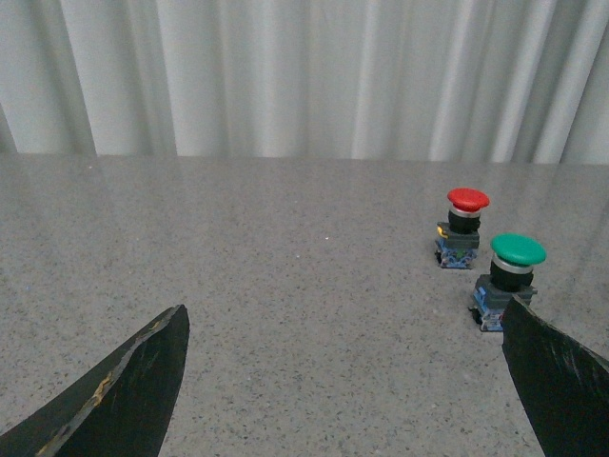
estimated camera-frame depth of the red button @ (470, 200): 35.1 centimetres
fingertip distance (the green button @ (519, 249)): 23.6 centimetres
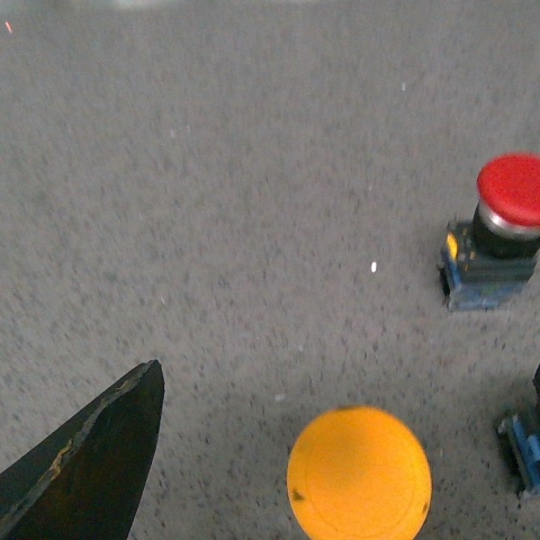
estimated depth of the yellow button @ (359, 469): 11.6 centimetres
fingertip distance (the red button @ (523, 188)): 11.9 centimetres
